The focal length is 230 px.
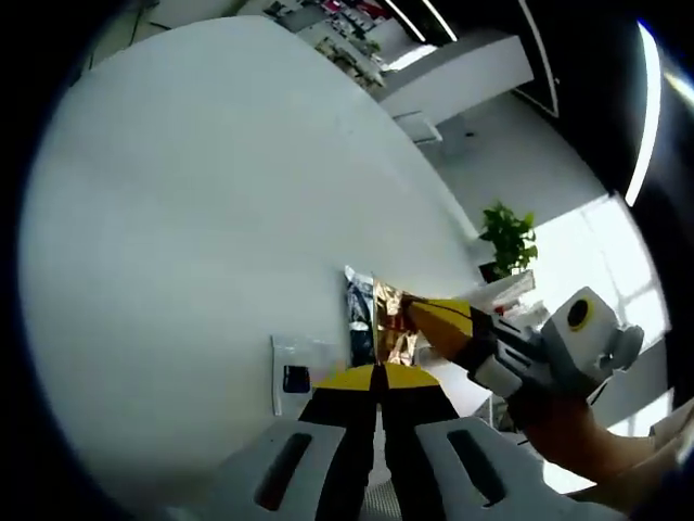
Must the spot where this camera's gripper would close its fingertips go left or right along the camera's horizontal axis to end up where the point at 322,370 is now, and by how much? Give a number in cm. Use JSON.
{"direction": "left", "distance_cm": 3.8}

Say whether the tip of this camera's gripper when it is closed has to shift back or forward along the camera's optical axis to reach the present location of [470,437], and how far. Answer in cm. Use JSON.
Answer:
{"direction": "back", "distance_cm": 7.5}

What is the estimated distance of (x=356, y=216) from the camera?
322mm

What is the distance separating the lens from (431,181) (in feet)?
3.05

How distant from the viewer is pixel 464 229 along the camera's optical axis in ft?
3.87

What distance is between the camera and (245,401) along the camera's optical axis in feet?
0.39

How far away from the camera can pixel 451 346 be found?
0.14m

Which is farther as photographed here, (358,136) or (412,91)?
(412,91)

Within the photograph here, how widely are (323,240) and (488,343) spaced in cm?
19.2

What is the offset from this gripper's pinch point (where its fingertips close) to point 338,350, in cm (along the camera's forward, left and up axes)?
(8.1, 2.7, -2.8)

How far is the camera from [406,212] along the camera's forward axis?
0.49m

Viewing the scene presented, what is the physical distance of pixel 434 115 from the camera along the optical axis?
7.500ft

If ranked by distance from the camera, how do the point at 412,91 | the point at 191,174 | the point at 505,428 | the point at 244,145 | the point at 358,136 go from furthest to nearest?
the point at 412,91, the point at 505,428, the point at 358,136, the point at 244,145, the point at 191,174

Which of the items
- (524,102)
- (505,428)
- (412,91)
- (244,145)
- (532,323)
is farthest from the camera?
(524,102)

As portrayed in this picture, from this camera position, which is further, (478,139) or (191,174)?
(478,139)

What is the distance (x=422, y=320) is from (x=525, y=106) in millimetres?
3854

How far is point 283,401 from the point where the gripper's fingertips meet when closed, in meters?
0.08

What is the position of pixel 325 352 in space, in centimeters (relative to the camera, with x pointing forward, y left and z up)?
(19.2, 3.9, -7.6)

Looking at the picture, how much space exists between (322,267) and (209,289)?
0.12 metres

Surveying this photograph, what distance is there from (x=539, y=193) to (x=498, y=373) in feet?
9.30

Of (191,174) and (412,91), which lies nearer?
(191,174)

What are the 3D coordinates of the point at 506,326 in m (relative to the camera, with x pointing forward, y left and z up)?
(0.166, -0.117, -0.051)

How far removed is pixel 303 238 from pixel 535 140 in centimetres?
332.0

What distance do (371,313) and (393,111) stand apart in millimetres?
2703

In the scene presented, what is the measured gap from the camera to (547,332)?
0.15 metres

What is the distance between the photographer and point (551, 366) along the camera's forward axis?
0.12 m

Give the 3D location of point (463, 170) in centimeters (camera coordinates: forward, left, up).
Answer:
(263.6, -122.0, 124.2)
